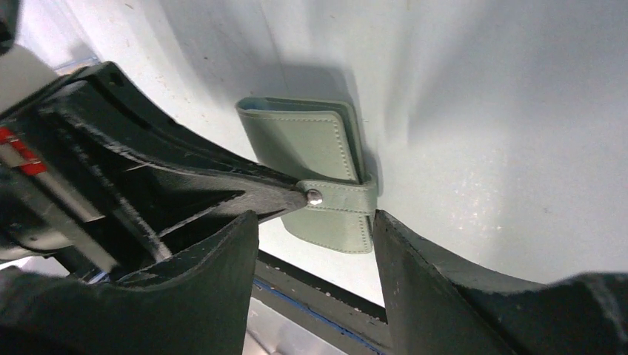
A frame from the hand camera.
> how much do we shift the wrist sideways to center the fingers on the card holder at (307, 141)
Use millimetres.
Left by 4 millimeters
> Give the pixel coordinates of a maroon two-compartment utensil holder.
I can't spot any maroon two-compartment utensil holder.
